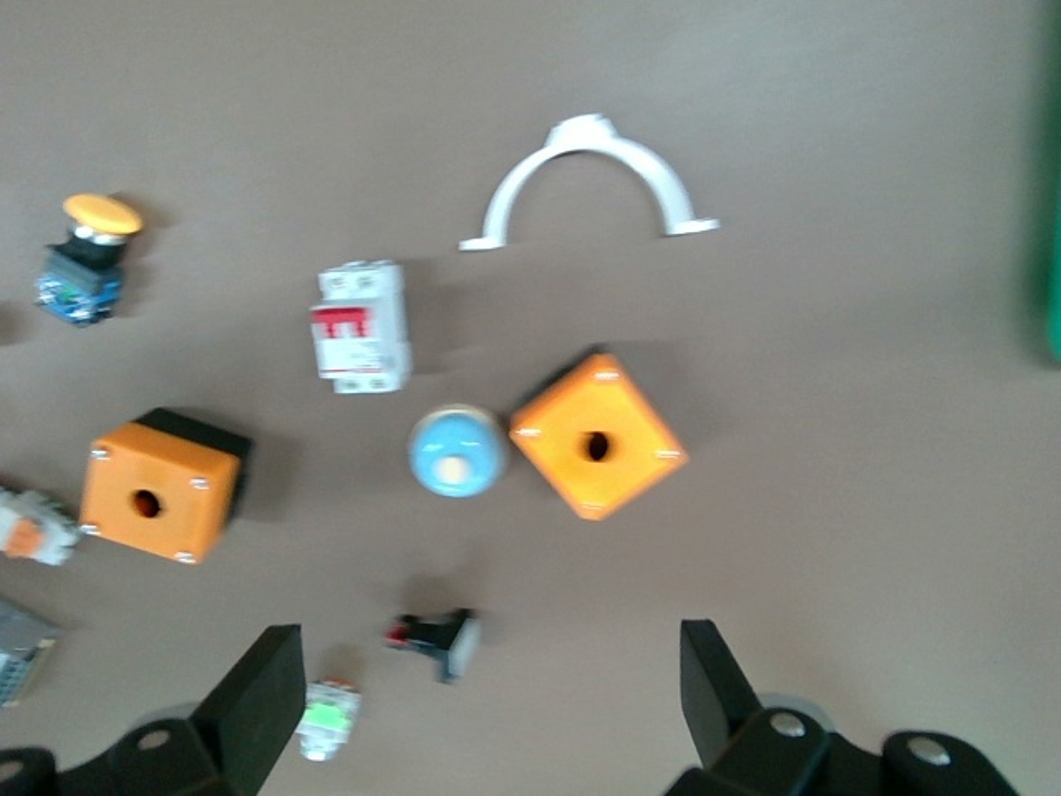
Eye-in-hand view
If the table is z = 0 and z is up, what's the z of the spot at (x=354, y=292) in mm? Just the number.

46

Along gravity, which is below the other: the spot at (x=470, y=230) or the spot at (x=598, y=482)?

spot at (x=470, y=230)

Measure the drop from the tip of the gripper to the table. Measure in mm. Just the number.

294

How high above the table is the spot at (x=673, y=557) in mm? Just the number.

0

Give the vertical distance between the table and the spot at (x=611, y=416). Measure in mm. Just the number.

64

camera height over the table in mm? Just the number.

428

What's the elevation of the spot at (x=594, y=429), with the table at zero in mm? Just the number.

65

